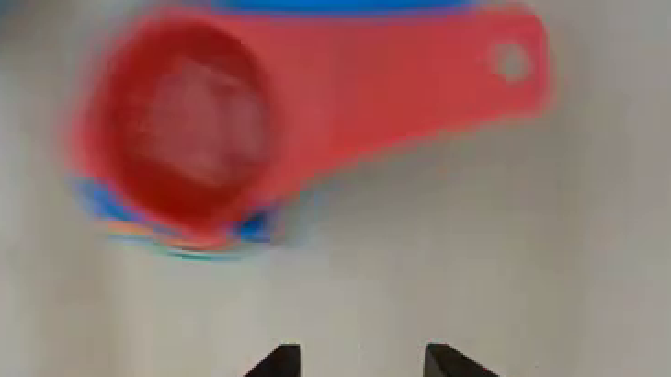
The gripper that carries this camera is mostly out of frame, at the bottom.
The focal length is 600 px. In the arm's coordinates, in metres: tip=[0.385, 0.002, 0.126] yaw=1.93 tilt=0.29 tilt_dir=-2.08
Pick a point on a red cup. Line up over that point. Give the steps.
Red cup: pixel (199, 118)
Going straight down, the gripper lands at: (395, 271)
Gap right in the picture ≈ -0.059 m
Gap up in the picture ≈ 0.055 m
Picture right, in the arm's axes = (cos(yaw), sin(yaw)) = (cos(1.93), sin(1.93)) = (-0.352, 0.936)
Picture up, in the arm's axes = (-sin(yaw), cos(yaw)) = (-0.936, -0.352)
Move = gap right * picture right + gap up * picture up = -0.059 * (-0.352, 0.936) + 0.055 * (-0.936, -0.352) = (-0.031, -0.075) m
Target = tip + move = (0.385, 0.002) + (-0.031, -0.075) = (0.354, -0.073) m
Length of the move = sqrt((-0.031)^2 + (-0.075)^2) = 0.081 m
Lined up before the move (within 0.02 m)? 0.081 >= 0.02, so no
